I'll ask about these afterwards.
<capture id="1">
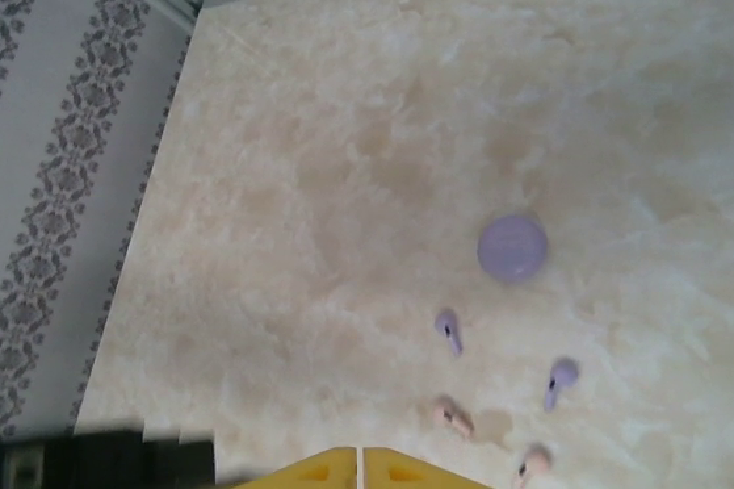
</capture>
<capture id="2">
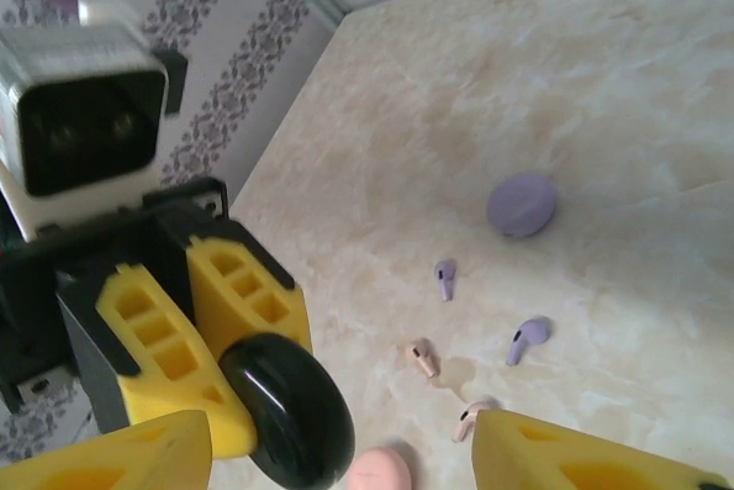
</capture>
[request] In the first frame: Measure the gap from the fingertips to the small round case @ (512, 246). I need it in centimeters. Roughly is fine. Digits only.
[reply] 30
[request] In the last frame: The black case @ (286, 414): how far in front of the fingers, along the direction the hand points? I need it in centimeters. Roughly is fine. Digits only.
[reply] 3
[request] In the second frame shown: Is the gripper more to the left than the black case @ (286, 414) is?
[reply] no
